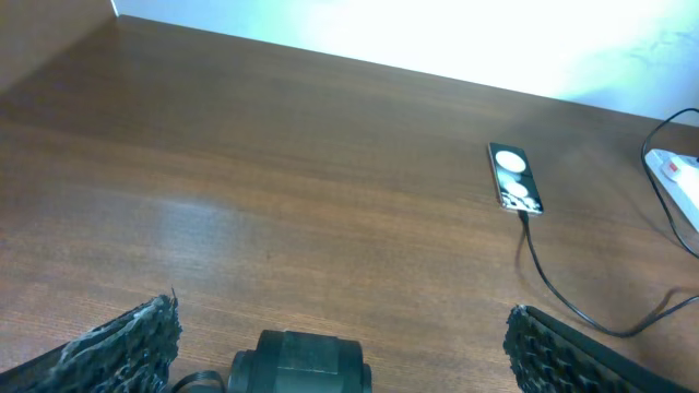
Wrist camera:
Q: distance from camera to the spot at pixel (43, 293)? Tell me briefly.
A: Somewhere near 14.5 inches.
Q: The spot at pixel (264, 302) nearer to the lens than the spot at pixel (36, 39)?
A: yes
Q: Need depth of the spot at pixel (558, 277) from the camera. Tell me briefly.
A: It's 19.4 inches away.
